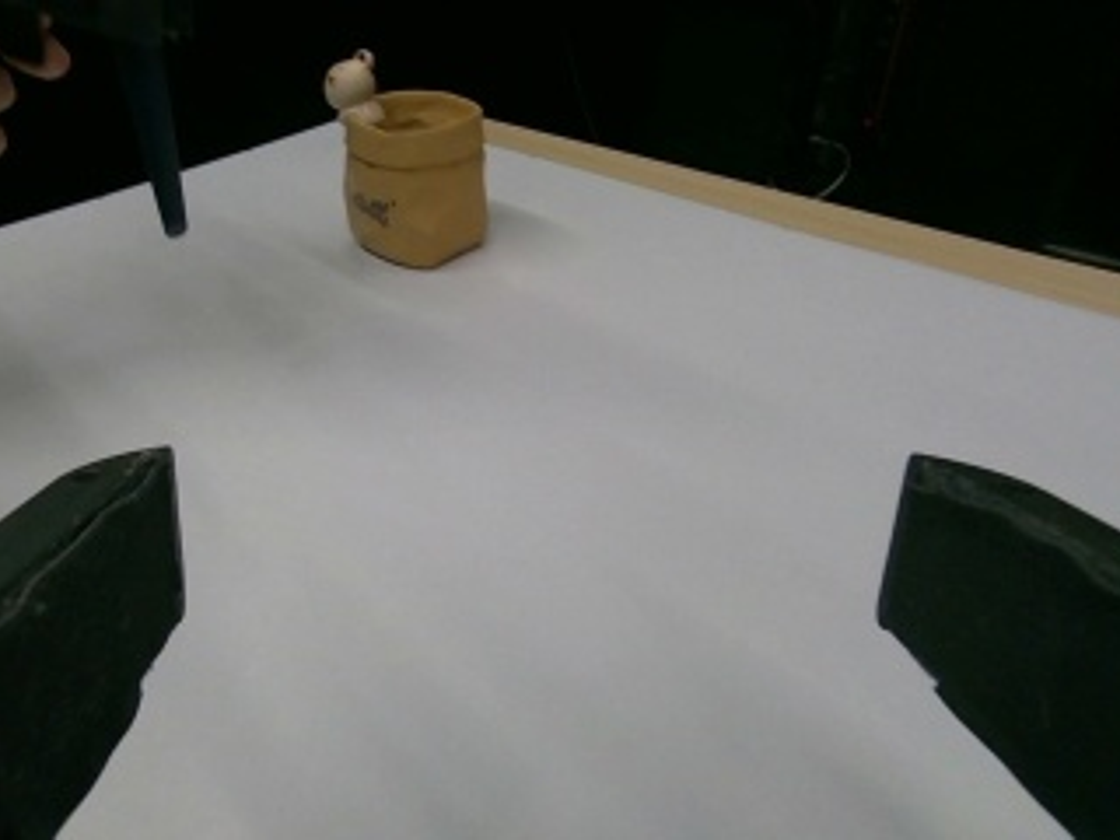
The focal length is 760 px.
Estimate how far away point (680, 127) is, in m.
1.626
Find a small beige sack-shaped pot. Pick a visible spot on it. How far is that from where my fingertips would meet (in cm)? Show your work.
Where the fingertips would meet: at (513, 478), depth ≈ 11.2 cm
Small beige sack-shaped pot: at (414, 155), depth ≈ 38.8 cm
Ahead = object depth - fingertip depth = 38.8 - 11.2 = 27.6 cm
Right of the fingertips ≈ -2.8 cm
Down from the fingertips ≈ -14.5 cm
Straight-line distance = √(ahead² + right² + down²) = √(27.6² + (-2.8)² + (-14.5)²) = 31.3 cm
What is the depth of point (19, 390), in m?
0.358
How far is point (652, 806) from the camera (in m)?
0.186
